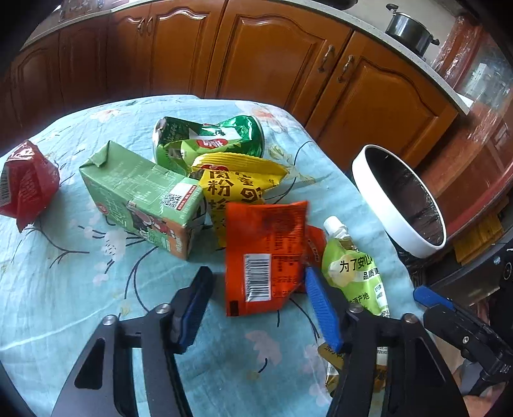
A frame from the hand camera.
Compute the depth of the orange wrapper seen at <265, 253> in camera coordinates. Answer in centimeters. about 11 centimeters
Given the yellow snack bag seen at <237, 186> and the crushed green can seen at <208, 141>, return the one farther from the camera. the crushed green can
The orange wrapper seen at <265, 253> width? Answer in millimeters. about 45 millimeters
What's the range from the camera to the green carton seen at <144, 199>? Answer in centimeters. about 9 centimeters
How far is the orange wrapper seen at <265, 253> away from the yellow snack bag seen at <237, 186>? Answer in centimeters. about 4 centimeters
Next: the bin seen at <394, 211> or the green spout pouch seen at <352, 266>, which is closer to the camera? the green spout pouch
